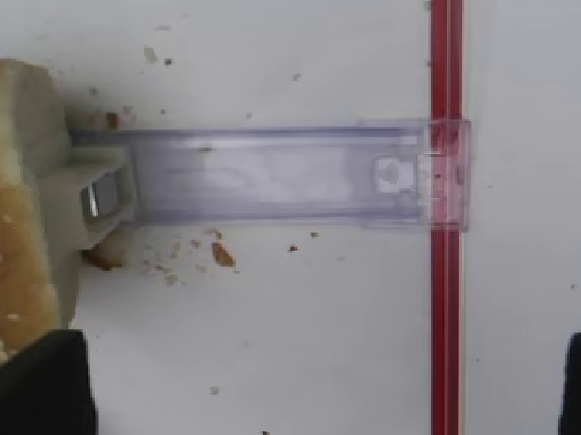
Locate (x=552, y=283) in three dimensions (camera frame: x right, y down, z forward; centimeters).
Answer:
(9.3, 2.3, 24.1)

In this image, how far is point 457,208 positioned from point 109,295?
5.18 inches

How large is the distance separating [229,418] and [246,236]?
77mm

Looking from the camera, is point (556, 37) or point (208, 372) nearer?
point (556, 37)

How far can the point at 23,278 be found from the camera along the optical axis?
169 mm

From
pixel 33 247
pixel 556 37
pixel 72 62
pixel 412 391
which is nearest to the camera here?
pixel 33 247

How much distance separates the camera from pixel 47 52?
9.29 inches

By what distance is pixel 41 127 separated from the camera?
7.67 inches

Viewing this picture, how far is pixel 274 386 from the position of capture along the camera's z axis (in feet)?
0.88

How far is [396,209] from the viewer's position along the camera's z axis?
23.9 centimetres

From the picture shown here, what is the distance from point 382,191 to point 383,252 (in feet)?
0.07

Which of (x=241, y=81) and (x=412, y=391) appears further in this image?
(x=412, y=391)

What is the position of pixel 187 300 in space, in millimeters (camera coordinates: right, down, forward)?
(-38, 31, 260)

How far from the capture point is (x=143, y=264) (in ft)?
0.84

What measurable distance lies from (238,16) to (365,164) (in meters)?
0.07

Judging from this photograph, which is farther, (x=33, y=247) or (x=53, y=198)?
(x=53, y=198)

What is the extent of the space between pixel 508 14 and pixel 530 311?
0.343 feet

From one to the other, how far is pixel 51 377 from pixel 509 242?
17.4 centimetres

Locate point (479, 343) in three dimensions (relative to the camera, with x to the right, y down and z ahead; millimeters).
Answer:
(70, 46, 252)

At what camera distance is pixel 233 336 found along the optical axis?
0.26 metres

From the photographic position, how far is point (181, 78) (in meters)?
0.23

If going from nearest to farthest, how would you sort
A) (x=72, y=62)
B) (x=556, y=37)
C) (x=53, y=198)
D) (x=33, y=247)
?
1. (x=33, y=247)
2. (x=53, y=198)
3. (x=556, y=37)
4. (x=72, y=62)

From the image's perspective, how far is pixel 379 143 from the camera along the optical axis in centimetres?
23.2
